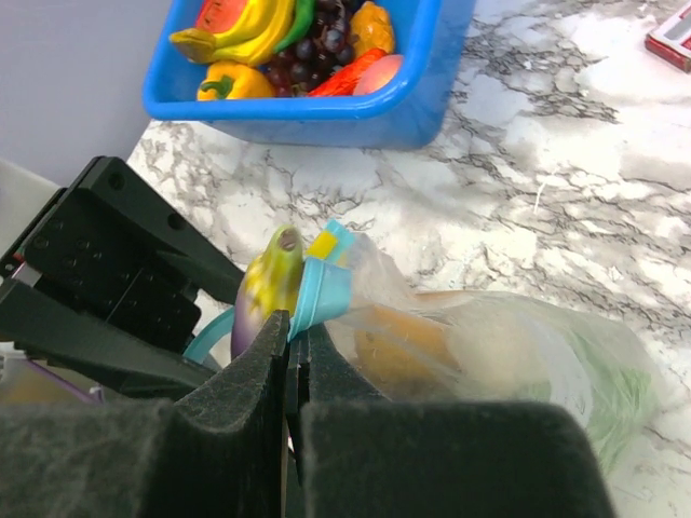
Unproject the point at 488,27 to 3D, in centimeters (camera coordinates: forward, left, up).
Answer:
(43.5, -13.0, 21.2)

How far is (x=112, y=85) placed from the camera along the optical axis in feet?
2.125

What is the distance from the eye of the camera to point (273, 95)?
19.10 inches

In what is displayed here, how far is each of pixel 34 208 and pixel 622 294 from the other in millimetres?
358

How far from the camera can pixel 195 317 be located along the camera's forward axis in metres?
0.264

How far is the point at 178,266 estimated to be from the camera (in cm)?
23.9

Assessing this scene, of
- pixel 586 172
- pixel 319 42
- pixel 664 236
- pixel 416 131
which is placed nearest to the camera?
pixel 664 236

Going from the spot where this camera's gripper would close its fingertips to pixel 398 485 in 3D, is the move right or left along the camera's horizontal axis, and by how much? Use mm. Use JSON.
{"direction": "right", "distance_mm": 19}

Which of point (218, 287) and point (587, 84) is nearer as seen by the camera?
point (218, 287)

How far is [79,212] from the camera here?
206 millimetres

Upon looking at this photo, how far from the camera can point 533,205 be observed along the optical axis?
37.6 centimetres

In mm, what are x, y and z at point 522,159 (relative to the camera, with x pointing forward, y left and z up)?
(389, -143, 81)

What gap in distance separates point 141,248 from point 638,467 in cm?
32.8

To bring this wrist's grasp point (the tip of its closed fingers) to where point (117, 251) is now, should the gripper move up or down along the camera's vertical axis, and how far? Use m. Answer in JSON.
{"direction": "up", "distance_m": 0.023}

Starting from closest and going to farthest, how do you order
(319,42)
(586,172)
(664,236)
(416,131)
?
(664,236), (586,172), (416,131), (319,42)

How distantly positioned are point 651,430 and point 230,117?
382 mm

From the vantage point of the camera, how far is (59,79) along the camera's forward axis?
59.5 centimetres

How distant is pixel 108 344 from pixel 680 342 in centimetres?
33.7

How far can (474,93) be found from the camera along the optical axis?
42.5 cm

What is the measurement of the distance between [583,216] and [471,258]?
0.284ft

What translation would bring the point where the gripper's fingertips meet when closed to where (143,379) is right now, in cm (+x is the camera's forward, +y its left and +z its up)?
(6.7, 8.0, -3.8)

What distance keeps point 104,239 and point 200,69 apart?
346mm

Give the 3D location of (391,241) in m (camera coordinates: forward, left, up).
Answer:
(0.428, -0.041, 0.016)

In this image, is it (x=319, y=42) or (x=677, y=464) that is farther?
(x=319, y=42)

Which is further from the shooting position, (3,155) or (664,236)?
(3,155)

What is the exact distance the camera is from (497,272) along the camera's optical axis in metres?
0.376

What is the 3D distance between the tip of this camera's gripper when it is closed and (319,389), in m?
0.066
